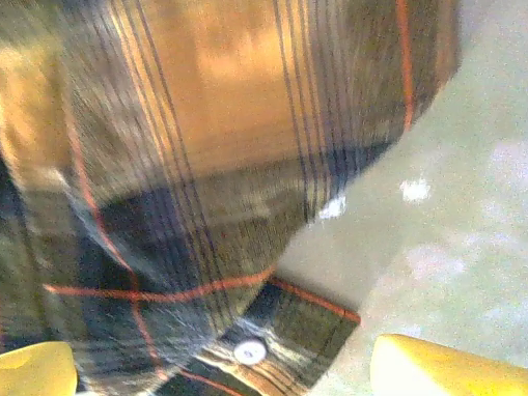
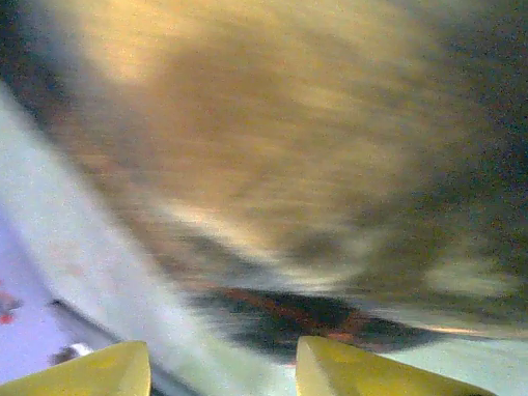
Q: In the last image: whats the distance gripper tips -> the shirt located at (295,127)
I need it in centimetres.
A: That's about 5.8 cm.
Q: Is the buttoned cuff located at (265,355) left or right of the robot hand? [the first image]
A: It's right for the buttoned cuff located at (265,355).
